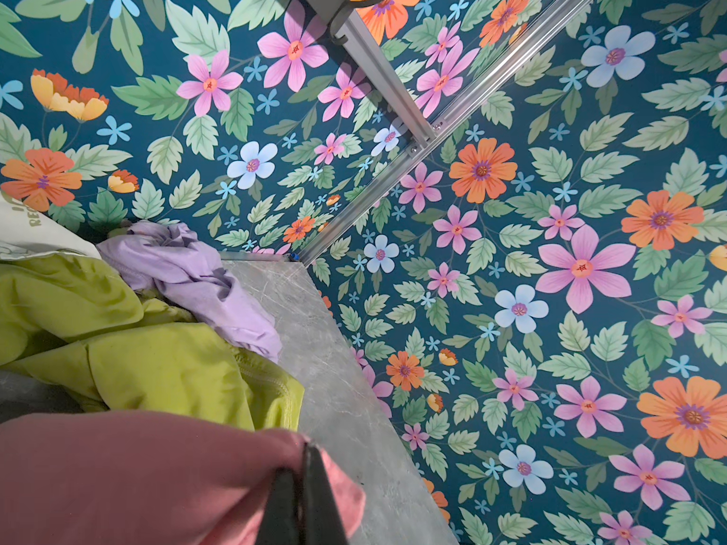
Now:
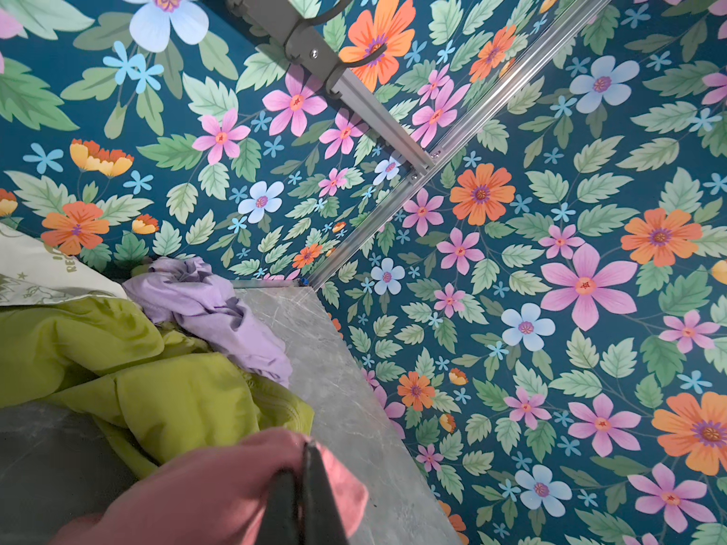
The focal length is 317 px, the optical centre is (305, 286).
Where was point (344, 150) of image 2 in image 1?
[344, 113]
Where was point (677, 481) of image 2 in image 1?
[656, 462]
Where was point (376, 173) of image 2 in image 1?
[374, 142]
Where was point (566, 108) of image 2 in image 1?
[576, 81]
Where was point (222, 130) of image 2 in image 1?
[210, 76]
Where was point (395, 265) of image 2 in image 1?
[390, 242]
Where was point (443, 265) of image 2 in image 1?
[439, 243]
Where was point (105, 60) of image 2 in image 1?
out of view
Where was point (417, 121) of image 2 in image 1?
[421, 86]
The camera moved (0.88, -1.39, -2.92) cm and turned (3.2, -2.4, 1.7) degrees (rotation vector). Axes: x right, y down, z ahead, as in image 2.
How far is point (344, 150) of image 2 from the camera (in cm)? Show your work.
Same point in image 1: (344, 113)
Lens distortion: small, but non-square pixels can throw off triangulation
Depth by eye ≈ 55.5 cm
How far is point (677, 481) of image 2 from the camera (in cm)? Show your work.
Same point in image 1: (656, 462)
Lens distortion: small, but non-square pixels can throw off triangulation
Depth by eye ≈ 51.3 cm
